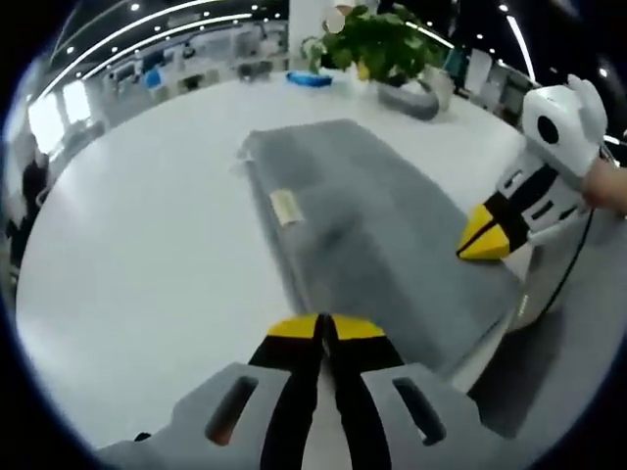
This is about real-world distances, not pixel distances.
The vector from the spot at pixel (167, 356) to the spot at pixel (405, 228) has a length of 22 cm.
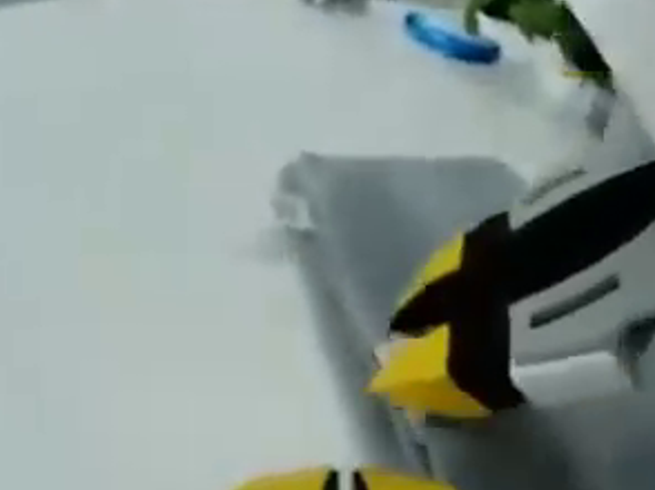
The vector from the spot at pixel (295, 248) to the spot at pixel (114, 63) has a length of 38 cm.
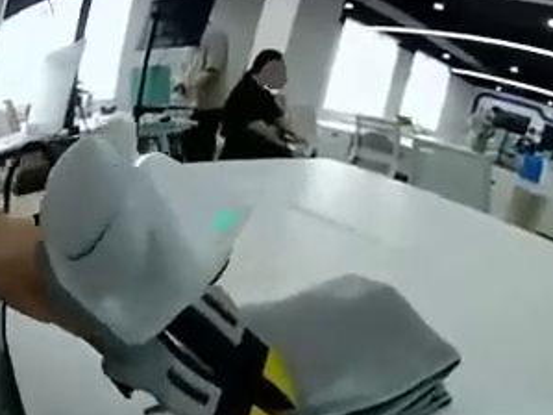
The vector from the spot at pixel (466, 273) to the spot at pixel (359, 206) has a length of 36 cm.
